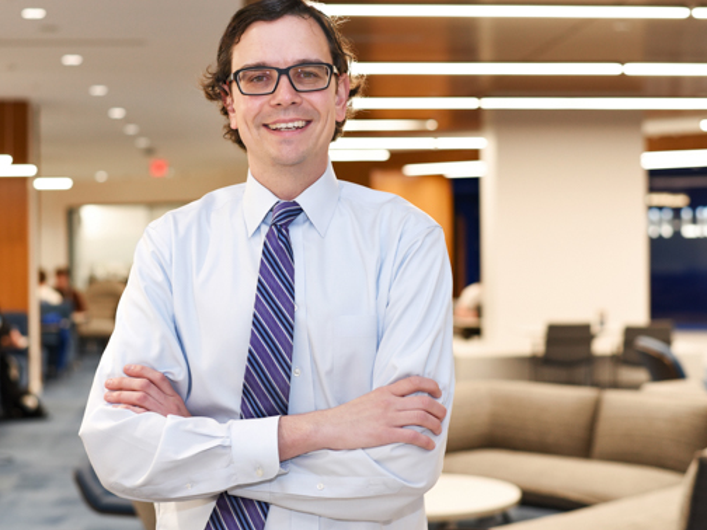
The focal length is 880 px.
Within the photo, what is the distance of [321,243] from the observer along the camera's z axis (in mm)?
1536

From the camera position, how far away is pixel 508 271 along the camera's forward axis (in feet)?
35.1

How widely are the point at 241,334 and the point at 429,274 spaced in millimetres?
342

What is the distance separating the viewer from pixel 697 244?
1933 cm

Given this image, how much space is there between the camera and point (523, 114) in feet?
35.8

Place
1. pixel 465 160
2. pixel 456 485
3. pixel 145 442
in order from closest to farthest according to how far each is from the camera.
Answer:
pixel 145 442, pixel 456 485, pixel 465 160

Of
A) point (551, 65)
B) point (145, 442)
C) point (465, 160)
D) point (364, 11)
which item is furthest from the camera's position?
point (465, 160)

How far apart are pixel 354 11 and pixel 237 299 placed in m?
4.80

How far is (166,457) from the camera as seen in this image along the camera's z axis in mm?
1360

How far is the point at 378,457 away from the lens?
1.41m

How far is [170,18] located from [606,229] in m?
6.09

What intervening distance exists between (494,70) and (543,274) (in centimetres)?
367

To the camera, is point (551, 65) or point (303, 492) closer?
point (303, 492)

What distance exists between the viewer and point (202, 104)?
11.8 metres

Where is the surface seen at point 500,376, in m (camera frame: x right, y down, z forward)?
(1.67, 1.27, 10.09)

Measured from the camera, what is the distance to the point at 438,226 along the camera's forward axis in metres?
1.59

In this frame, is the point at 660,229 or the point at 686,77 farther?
the point at 660,229

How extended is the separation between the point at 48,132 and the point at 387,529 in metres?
13.8

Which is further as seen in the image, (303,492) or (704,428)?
(704,428)

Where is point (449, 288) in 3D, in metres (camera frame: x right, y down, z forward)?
(0.17, 0.04, 1.58)

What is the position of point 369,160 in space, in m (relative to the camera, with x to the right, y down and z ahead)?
(0.29, -1.87, 15.69)

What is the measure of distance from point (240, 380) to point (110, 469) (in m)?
0.25

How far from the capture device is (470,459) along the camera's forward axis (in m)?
5.78
